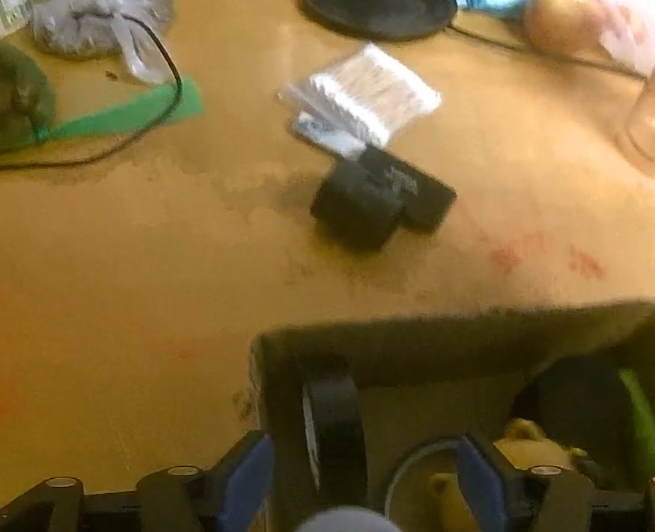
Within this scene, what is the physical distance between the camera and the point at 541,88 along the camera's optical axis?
0.47 meters

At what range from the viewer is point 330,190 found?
0.33m

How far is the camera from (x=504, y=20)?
52.4cm

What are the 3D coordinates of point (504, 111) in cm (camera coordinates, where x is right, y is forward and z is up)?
(14.7, 44.3, 13.3)

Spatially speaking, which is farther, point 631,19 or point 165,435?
point 631,19

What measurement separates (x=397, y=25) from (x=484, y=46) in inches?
3.56

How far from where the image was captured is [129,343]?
0.30 metres

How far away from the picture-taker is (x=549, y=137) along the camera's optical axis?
432 mm

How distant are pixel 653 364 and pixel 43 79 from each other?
48.0cm

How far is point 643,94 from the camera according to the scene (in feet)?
1.33

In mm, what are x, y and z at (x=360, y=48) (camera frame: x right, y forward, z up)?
(27, 470, 194)

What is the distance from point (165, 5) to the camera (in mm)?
470

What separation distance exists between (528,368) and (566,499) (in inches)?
9.33

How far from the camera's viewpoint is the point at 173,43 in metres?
0.46

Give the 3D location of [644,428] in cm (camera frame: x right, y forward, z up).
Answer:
(17.6, 26.4, -8.8)

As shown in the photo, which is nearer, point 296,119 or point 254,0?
point 296,119

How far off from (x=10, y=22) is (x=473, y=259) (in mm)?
489

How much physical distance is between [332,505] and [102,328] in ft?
0.58

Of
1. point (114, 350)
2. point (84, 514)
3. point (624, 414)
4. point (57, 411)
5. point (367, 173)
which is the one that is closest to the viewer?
point (84, 514)

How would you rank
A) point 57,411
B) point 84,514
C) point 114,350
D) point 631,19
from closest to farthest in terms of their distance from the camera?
point 84,514
point 57,411
point 114,350
point 631,19

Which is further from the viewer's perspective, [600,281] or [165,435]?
[600,281]

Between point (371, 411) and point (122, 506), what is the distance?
21.5cm

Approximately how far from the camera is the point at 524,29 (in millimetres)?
500
